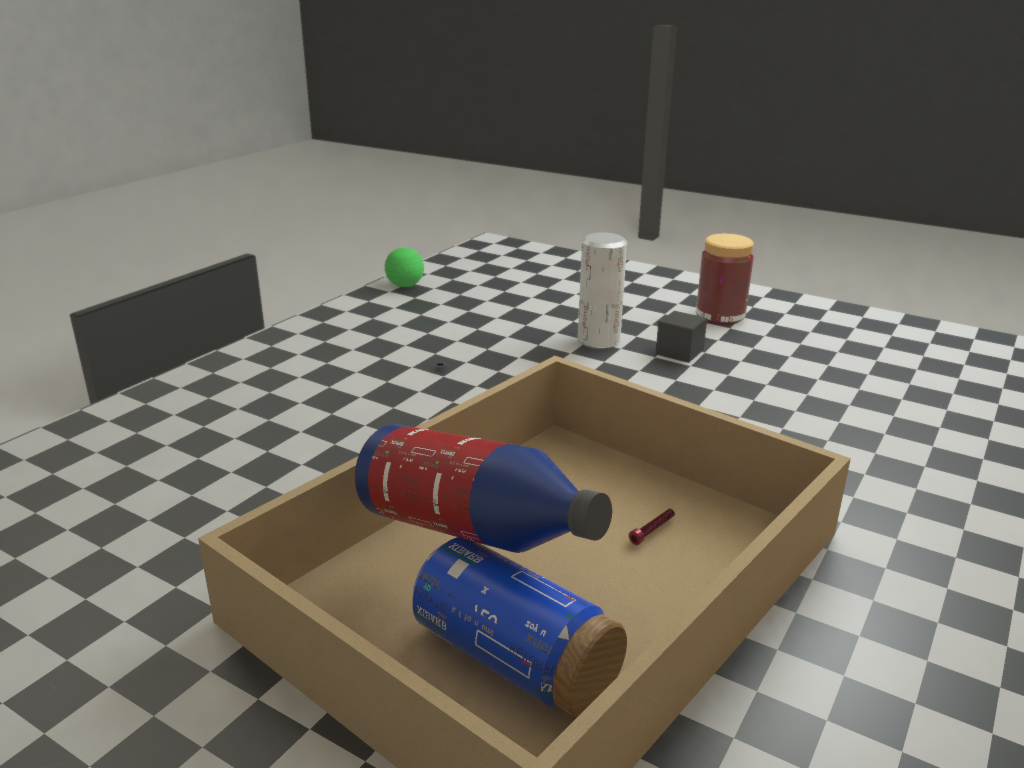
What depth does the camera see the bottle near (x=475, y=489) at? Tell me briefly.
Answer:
Depth: 56.5 cm.
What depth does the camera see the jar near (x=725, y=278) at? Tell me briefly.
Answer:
Depth: 111.3 cm.
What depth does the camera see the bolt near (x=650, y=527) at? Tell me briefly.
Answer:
Depth: 72.4 cm.
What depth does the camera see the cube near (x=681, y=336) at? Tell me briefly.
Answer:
Depth: 103.1 cm.
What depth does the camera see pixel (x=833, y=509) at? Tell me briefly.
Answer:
Depth: 70.9 cm.
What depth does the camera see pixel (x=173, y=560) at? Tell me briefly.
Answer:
Depth: 69.9 cm.
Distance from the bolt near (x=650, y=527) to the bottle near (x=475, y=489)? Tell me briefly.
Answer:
About 21.7 cm.
